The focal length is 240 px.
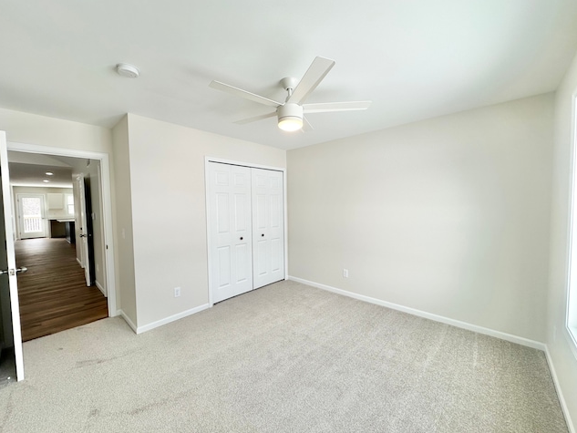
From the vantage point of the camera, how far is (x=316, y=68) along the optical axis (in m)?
1.32

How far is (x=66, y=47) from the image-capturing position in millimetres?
1456

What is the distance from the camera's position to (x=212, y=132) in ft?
10.6

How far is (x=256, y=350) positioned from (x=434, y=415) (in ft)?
4.79

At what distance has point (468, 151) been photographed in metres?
2.55

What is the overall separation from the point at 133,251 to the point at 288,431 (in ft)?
7.34

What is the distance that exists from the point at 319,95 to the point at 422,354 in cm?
257

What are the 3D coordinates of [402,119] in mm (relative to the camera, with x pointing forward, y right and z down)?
(2834, 1351, -1147)

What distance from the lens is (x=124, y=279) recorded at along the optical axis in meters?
2.87

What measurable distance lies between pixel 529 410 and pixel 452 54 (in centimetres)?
245

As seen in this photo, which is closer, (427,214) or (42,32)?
(42,32)

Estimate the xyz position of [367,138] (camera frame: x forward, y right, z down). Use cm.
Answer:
(330, 110, -109)

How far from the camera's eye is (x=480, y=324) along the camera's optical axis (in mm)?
2564

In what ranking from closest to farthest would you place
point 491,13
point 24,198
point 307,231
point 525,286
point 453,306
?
point 491,13 < point 525,286 < point 453,306 < point 307,231 < point 24,198

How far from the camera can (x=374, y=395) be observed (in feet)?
5.76

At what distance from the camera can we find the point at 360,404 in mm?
1675

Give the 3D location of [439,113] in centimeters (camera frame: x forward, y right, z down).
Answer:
(264, 167, -114)

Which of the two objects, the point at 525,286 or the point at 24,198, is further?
the point at 24,198

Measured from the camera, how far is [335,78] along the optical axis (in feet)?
6.16

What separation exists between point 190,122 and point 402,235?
2968 mm

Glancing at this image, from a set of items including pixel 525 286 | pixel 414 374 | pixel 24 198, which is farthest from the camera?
pixel 24 198

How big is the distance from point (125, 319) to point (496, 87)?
4548mm

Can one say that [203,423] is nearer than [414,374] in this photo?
Yes
